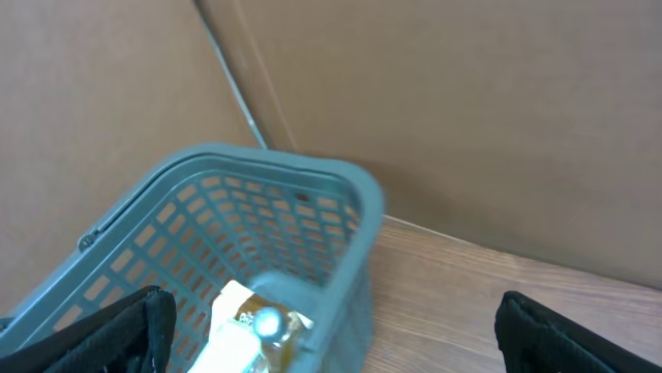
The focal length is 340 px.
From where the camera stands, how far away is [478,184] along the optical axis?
1.594 ft

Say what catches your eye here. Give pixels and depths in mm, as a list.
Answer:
- grey-blue plastic basket (259, 160): 379 mm

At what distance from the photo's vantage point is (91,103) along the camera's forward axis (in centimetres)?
43.9

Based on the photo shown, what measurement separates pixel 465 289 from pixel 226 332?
0.352 m

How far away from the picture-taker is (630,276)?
455 millimetres

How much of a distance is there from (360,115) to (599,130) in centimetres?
29.4

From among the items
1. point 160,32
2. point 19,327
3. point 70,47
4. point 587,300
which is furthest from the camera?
point 160,32

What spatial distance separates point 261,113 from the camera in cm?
65.5

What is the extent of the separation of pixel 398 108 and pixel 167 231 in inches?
13.69

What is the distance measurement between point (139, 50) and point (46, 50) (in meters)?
0.116

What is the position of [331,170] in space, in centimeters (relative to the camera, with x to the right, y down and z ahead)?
(-0.1, -1.6, 33.1)

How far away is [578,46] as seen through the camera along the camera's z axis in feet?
1.013

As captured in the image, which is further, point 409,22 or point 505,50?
point 409,22

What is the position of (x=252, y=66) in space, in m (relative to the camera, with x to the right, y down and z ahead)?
(-0.135, -0.205, 0.573)

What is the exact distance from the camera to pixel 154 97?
51.8cm

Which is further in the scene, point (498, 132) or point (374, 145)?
point (374, 145)

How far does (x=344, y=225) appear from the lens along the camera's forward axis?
0.374 metres

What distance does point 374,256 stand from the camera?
1.919 feet
